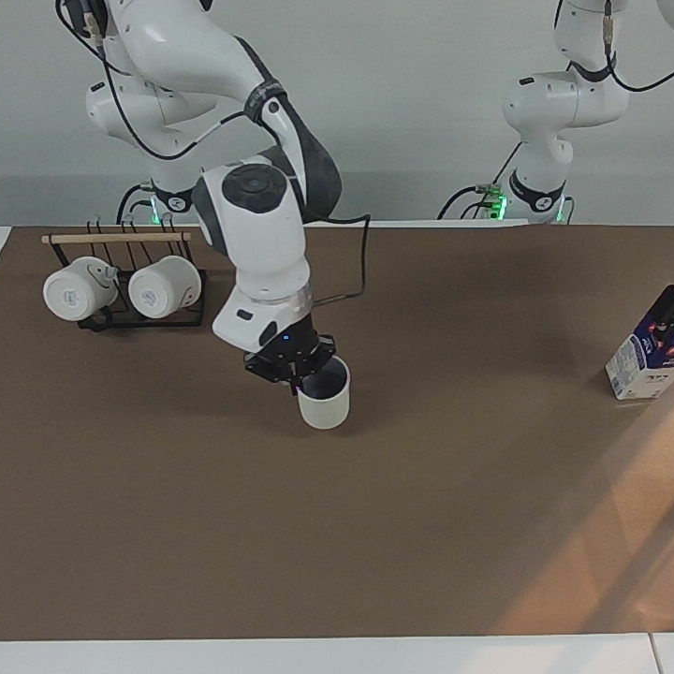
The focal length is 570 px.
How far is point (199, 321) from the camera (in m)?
1.095
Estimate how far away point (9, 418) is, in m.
0.963
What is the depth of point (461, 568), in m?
0.839
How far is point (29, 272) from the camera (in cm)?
115.3
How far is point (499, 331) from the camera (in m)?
1.093
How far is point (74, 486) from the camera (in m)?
0.899
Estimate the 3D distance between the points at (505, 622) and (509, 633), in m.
0.014
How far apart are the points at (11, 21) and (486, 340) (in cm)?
143.6
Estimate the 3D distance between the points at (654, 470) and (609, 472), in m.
0.075
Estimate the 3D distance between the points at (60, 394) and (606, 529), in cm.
92.1
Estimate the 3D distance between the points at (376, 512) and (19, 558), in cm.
52.4
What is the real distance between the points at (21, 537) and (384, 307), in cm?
70.5
